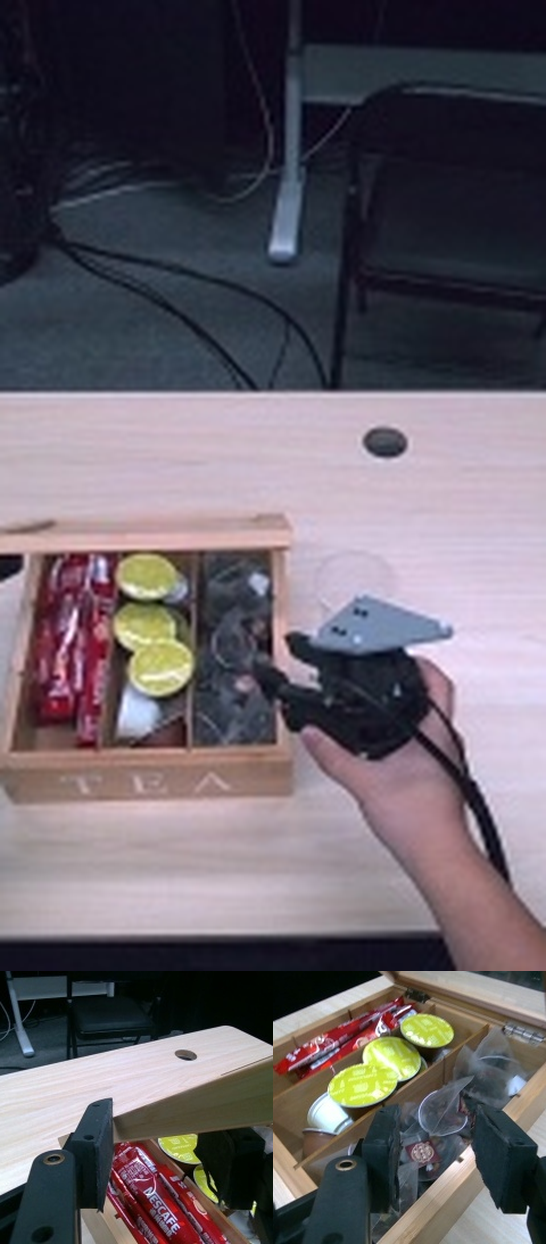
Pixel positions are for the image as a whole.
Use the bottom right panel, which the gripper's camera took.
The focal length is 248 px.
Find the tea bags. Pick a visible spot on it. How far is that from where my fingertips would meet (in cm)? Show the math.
Where the fingertips would meet: pixel (435, 1121), depth ≈ 11.2 cm
Tea bags: pixel (442, 1112), depth ≈ 17.5 cm
Forward = object depth - fingertip depth = 17.5 - 11.2 = 6.3 cm
Right of the fingertips ≈ 1.0 cm
Down from the fingertips ≈ -0.3 cm
Total distance = √(forward² + right² + down²) = √(6.3² + 1.0² + (-0.3)²) = 6.4 cm
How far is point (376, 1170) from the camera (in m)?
0.07
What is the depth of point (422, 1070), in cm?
22.6
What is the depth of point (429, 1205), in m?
0.13
